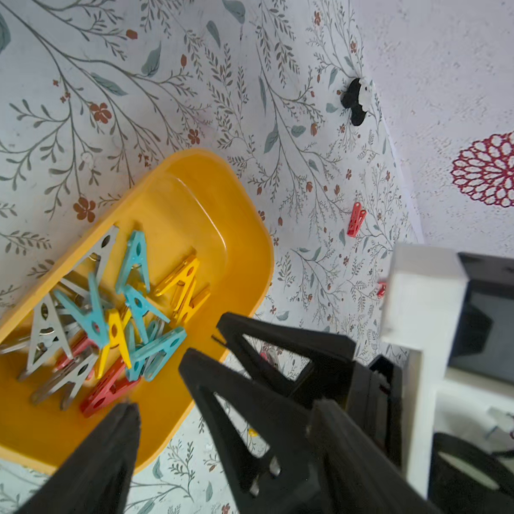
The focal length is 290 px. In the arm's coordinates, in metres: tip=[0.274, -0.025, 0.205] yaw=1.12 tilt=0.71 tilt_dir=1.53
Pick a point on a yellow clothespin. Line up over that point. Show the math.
Yellow clothespin: pixel (182, 277)
Where the gripper would land: (93, 282)
Gap right in the image: about 0.084 m
Gap up in the image: about -0.013 m
Image right, in the arm's axes = (cos(yaw), sin(yaw)) = (cos(1.12), sin(1.12)) = (0.436, 0.900)
Image up, in the arm's axes = (-sin(yaw), cos(yaw)) = (-0.900, 0.436)
Move = gap right * image right + gap up * image up = 0.084 * (0.436, 0.900) + (-0.013) * (-0.900, 0.436) = (0.048, 0.070) m
Goal = tip + move = (0.274, -0.025) + (0.048, 0.070) = (0.322, 0.045) m
Length of the move = sqrt(0.048^2 + 0.070^2) = 0.085 m
Lined up before the move (within 0.02 m)? 0.085 >= 0.02, so no
